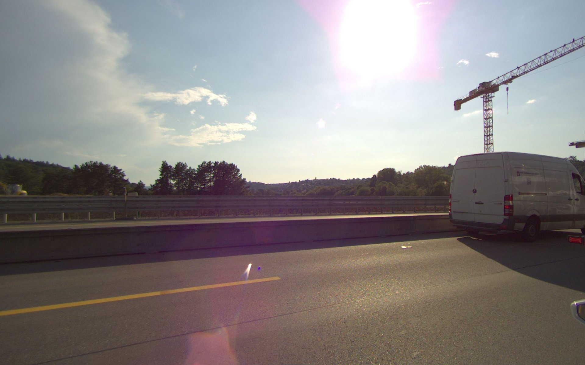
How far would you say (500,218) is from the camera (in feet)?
27.1

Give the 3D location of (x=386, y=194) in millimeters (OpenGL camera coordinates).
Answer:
(6436, -652, -20970)

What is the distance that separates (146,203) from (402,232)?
39.7ft

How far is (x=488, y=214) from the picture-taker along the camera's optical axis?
8355 millimetres

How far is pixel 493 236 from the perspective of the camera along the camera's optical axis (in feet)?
30.2

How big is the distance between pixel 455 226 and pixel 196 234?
24.2ft

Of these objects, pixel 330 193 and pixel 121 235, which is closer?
pixel 121 235

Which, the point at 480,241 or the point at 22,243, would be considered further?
the point at 480,241

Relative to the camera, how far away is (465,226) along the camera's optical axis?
28.8 feet

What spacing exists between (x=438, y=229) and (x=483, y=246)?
10.1 feet

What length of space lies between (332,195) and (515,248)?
12.2m

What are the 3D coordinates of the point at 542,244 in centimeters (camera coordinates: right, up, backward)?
(661, -154, -801)

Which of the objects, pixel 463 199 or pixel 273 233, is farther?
pixel 463 199

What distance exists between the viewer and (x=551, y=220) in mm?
9489

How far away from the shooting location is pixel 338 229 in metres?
8.84

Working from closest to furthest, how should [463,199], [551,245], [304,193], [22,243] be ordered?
1. [22,243]
2. [551,245]
3. [463,199]
4. [304,193]

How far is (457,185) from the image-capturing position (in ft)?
30.1

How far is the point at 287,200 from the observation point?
17.9 m

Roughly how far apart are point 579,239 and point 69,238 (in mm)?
10699

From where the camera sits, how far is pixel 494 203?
8.30 metres

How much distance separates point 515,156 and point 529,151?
949mm

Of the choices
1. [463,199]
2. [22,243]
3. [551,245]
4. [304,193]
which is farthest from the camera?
[304,193]

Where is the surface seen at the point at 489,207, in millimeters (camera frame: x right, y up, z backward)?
(5419, -614, -8350)
